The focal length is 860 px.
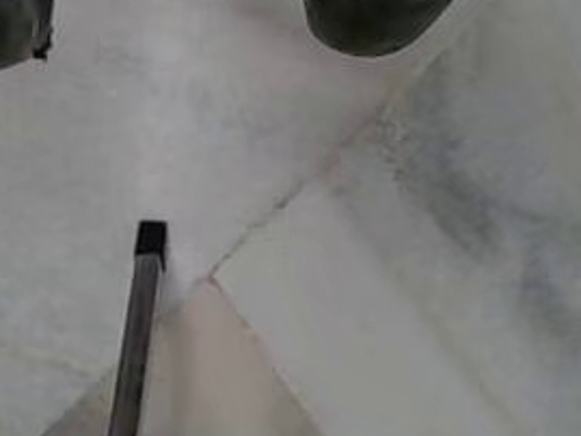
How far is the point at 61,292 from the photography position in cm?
65.4

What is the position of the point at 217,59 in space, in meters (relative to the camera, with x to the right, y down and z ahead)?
(-0.053, -0.116, 0.622)

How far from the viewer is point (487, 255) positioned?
655mm

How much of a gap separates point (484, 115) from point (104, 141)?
0.273m

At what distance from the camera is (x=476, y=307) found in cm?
66.2

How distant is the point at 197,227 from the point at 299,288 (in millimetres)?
86

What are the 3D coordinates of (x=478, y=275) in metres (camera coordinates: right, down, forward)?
(0.131, 0.038, 0.658)

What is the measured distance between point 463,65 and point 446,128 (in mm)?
46

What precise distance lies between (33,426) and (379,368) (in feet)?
0.878

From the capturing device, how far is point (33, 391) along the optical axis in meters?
0.668

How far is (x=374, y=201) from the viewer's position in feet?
2.118

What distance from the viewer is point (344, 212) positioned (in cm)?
64.6

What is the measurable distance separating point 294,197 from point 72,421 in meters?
0.246

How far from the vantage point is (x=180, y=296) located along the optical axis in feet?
2.146

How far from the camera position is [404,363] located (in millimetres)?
668

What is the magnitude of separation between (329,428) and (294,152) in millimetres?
207

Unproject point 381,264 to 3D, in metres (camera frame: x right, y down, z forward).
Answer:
(0.063, 0.031, 0.654)

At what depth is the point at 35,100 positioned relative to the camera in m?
0.626
